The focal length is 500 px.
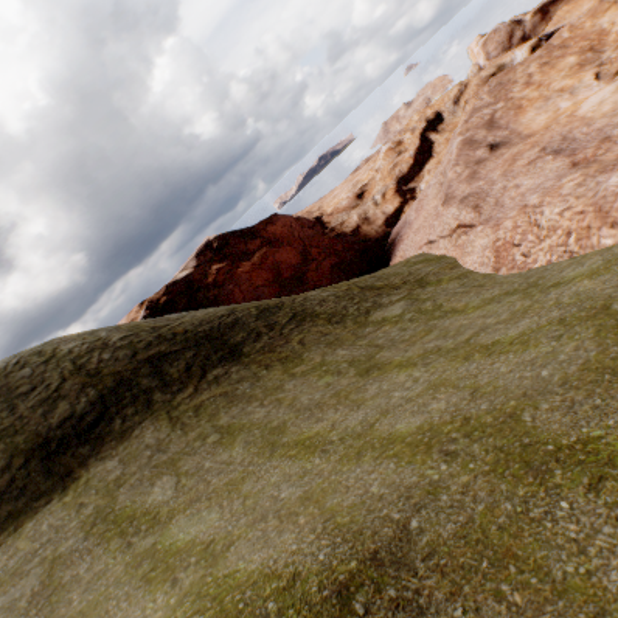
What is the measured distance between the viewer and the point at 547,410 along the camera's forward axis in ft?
21.0

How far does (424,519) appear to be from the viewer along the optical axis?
5497 mm

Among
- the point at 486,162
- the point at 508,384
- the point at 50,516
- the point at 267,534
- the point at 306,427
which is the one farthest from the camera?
the point at 486,162

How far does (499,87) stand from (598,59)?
7536 mm

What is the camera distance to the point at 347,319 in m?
17.3

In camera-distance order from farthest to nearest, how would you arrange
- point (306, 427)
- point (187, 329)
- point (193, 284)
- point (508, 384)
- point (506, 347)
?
point (193, 284)
point (187, 329)
point (306, 427)
point (506, 347)
point (508, 384)

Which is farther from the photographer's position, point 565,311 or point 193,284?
point 193,284

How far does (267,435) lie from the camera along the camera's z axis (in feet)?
37.1

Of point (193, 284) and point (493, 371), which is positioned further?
point (193, 284)

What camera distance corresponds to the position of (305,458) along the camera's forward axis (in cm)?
912

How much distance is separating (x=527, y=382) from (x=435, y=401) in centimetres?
156

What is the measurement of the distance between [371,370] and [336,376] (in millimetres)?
1165

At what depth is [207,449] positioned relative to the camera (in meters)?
12.1

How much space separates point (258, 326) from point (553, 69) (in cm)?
2668

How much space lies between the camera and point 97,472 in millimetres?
13224

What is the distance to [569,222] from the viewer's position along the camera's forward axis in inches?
533

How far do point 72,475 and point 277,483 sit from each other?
788 cm

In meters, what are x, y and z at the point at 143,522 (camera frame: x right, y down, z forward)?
(-3.41, 4.36, 10.28)

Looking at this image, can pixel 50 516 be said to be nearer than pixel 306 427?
No

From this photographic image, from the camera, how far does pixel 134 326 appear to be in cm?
2069

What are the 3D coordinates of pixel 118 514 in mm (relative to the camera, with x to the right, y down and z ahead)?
(-4194, 4492, 10961)

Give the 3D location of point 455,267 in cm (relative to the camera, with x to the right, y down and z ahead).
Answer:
(544, -157, 1874)

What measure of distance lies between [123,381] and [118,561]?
7.67 meters
